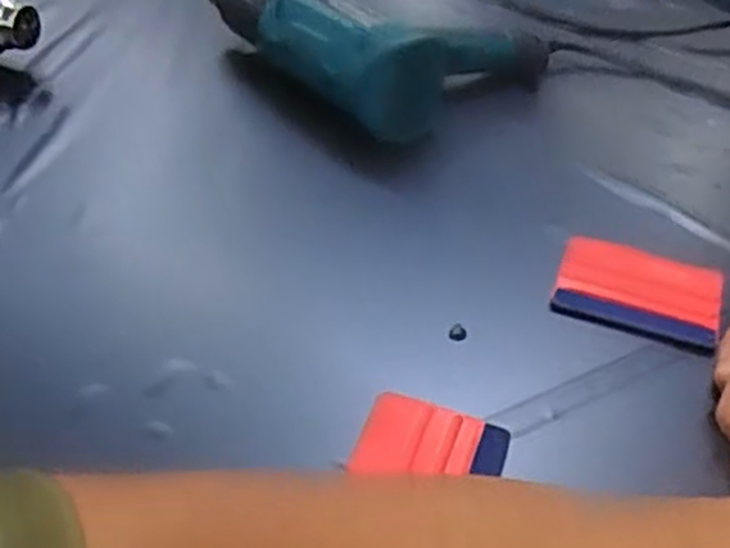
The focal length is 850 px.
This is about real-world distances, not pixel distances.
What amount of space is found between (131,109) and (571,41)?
0.41 metres

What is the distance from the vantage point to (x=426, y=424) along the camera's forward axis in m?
0.44

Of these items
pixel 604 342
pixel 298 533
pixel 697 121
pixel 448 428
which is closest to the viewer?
pixel 298 533

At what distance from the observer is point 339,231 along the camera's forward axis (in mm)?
618

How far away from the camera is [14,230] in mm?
621

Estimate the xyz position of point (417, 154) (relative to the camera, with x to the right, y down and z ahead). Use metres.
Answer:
(0.039, -0.087, 0.625)

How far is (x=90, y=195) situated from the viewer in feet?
2.09

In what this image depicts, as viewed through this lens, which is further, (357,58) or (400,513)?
(357,58)

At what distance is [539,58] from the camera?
70.6cm

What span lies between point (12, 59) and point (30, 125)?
4.19 inches

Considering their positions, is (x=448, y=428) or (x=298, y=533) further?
(x=448, y=428)

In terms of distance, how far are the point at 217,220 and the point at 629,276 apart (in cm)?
30.3

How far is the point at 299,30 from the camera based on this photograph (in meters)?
0.66

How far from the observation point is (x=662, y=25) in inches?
33.46

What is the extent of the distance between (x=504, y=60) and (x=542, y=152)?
10.9cm

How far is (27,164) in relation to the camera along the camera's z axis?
0.62 meters

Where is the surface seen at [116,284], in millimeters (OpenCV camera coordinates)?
(-180, 8, 643)

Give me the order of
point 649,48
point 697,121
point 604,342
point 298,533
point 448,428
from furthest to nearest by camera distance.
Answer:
1. point 649,48
2. point 697,121
3. point 604,342
4. point 448,428
5. point 298,533

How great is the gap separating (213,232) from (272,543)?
394 mm

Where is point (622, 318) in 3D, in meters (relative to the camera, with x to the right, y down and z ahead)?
(0.154, 0.027, 0.496)

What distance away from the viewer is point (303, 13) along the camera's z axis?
664 millimetres

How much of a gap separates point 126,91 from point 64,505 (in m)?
0.49

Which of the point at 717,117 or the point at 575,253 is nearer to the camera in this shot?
the point at 575,253
